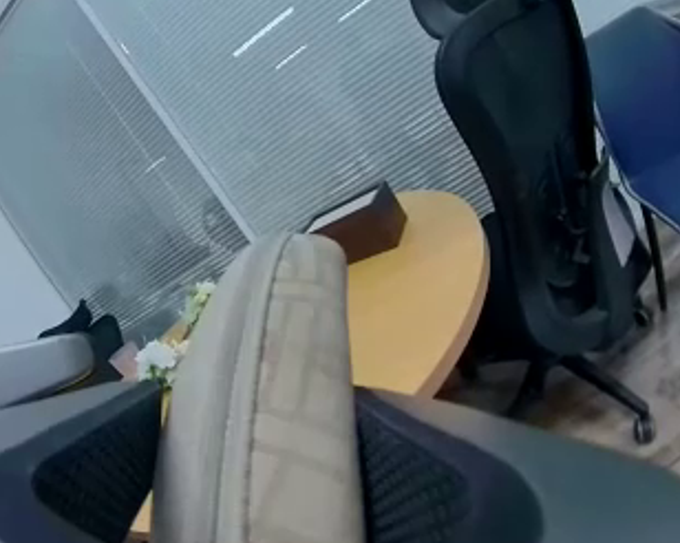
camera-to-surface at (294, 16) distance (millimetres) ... 897
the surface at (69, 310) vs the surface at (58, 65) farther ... surface at (69, 310)
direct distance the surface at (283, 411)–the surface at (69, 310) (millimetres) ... 1903
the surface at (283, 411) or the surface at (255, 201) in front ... surface at (283, 411)
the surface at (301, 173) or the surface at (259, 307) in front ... surface at (259, 307)
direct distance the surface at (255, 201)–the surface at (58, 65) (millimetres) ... 1052
